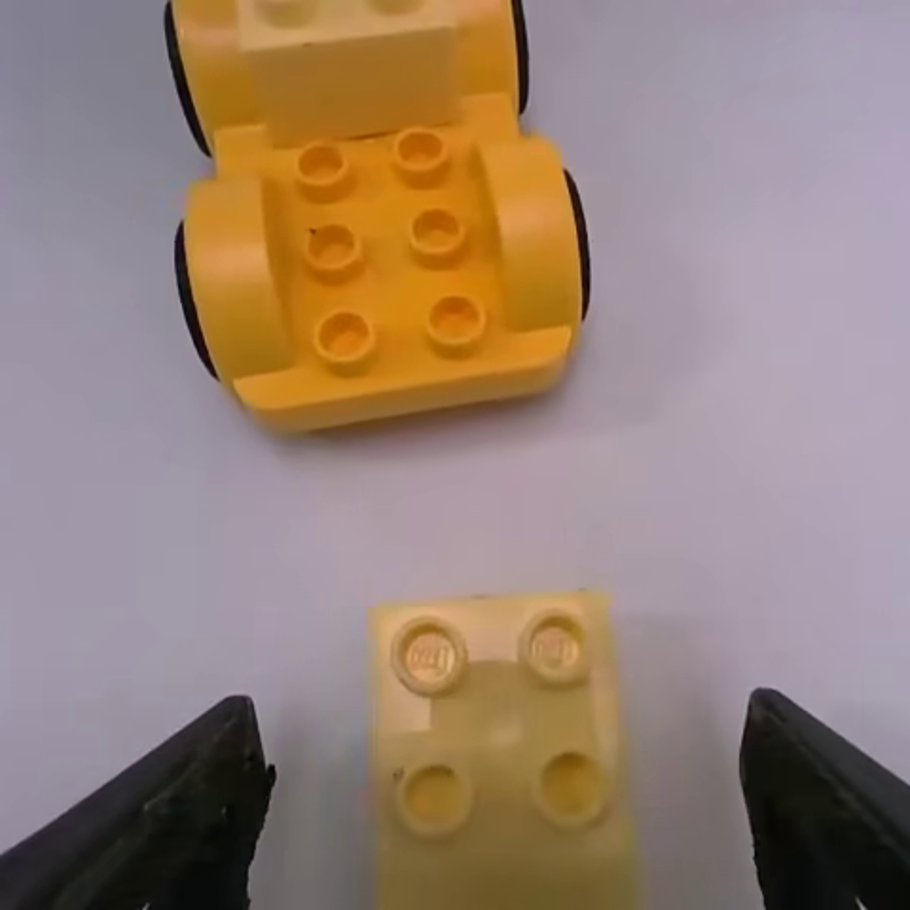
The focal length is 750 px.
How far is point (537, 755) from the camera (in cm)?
8.8
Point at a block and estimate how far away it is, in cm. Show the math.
Position in the image: (499, 753)
Edge pixels: (373, 759), (624, 749)
Span in the image = sqrt((624 - 373)^2 + (759 - 749)^2) = 251 px
Real span: about 3.0 cm
Depth = focal length * real span / span in the image = 750 * 3.0 / 251 = 9.0 cm
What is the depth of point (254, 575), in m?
0.118
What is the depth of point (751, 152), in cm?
15.1
